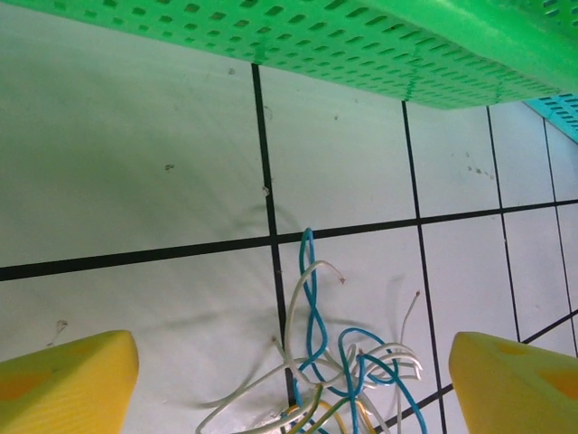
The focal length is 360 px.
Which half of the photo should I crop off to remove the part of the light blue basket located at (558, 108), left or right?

right

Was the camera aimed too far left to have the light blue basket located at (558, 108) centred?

yes

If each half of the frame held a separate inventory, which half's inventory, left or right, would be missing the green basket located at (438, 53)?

left

